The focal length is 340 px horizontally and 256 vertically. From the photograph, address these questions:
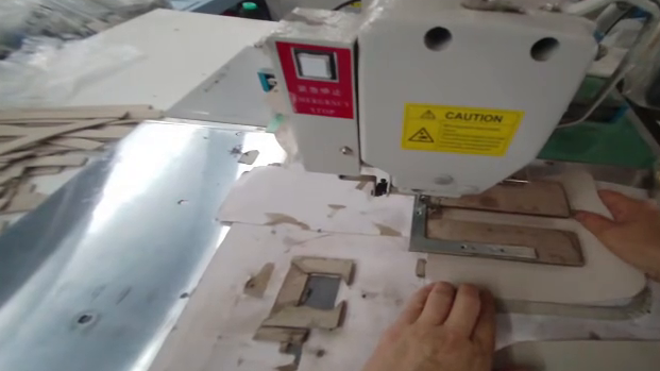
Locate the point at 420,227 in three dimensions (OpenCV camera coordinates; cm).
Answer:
(8.6, 5.3, 31.2)

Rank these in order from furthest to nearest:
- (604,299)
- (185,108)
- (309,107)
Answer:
1. (185,108)
2. (604,299)
3. (309,107)

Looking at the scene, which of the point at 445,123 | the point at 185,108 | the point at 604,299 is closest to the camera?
the point at 445,123

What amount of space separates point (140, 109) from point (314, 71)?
1.625ft

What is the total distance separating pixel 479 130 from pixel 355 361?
0.240 meters

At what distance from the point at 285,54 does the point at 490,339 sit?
268 millimetres

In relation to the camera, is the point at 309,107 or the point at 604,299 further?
the point at 604,299

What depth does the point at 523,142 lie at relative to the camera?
0.176m

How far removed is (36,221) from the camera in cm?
44.9

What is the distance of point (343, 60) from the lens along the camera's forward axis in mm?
164

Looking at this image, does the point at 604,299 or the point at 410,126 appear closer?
the point at 410,126

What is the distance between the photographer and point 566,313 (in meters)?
0.258

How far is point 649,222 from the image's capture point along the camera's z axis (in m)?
0.240

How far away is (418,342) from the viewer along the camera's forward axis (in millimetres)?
217

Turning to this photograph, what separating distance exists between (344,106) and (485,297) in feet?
0.741

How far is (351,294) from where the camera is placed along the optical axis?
11.66 inches

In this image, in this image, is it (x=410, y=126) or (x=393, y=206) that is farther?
(x=393, y=206)

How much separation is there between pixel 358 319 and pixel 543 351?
149 mm

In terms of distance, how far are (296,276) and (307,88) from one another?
0.720ft

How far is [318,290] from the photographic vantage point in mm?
304

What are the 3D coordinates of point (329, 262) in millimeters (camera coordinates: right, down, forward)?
(2, 94, 317)

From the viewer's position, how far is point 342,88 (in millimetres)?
181

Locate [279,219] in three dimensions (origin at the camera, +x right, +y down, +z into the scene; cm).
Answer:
(-4.8, 4.6, 36.4)
